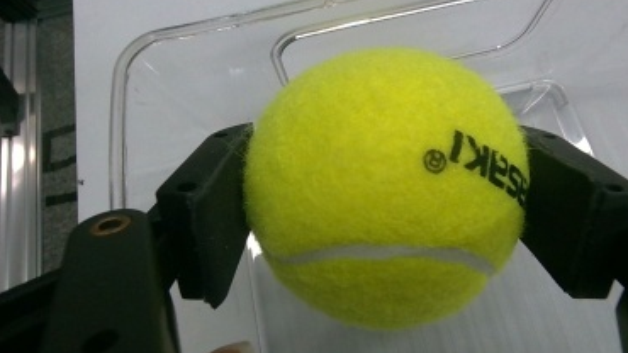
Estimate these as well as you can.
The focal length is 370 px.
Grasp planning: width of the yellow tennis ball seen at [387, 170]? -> About 6.9 centimeters, judging by the image.
